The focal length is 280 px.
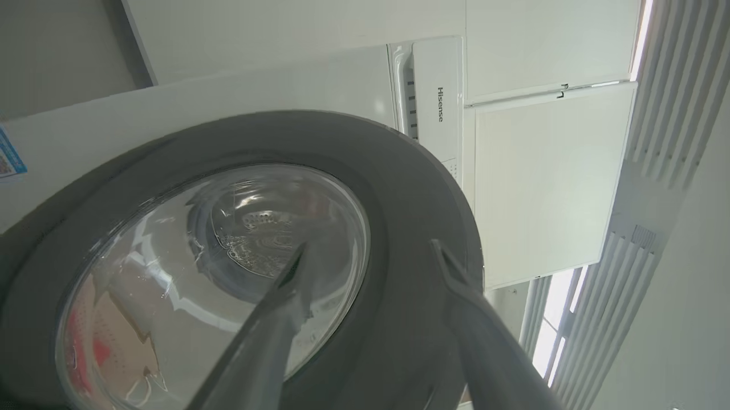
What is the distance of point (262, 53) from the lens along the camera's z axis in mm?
812

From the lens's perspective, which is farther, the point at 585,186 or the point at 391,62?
the point at 585,186

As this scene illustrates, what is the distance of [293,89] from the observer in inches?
14.65

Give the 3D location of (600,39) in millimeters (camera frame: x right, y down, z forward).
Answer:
(839, -644, 949)

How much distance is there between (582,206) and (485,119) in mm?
631

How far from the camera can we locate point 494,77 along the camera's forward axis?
94.7 centimetres

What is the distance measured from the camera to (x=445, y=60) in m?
0.412

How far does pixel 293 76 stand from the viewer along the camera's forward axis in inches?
14.41

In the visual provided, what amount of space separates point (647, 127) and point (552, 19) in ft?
3.405

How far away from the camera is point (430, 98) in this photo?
1.395 feet

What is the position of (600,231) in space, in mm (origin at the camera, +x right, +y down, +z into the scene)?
(1086, 63, 1261)

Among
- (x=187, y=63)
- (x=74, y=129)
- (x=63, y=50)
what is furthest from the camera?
(x=187, y=63)

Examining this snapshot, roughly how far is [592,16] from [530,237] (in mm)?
840

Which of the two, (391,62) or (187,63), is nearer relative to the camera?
(391,62)

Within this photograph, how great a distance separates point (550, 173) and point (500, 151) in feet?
0.843

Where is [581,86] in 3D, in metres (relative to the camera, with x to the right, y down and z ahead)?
(0.804, -0.492, 1.009)

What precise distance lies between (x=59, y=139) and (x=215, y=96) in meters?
0.225

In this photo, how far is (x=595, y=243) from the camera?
1281 millimetres

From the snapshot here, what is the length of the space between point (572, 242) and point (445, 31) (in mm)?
1060

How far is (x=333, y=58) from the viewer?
1.200 ft

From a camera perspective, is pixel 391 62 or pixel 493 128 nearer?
pixel 391 62

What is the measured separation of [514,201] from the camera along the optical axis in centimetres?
112.7

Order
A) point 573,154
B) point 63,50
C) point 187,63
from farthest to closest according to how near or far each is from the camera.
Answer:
1. point 573,154
2. point 187,63
3. point 63,50
